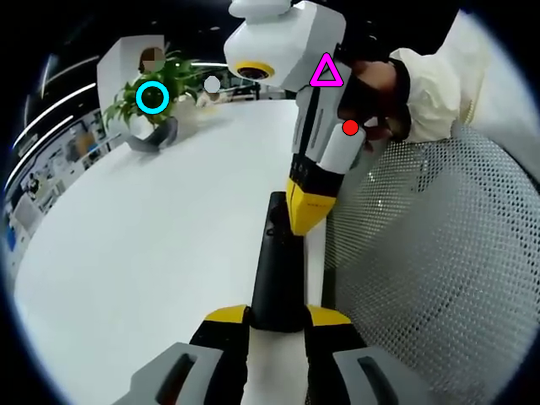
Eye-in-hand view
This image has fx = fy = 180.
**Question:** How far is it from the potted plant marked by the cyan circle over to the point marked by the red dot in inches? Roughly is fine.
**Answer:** 23

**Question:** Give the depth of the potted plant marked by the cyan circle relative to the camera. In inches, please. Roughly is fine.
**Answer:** 14

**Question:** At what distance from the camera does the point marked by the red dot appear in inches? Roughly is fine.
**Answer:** 3

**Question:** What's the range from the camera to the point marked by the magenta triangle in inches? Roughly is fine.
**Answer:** 3

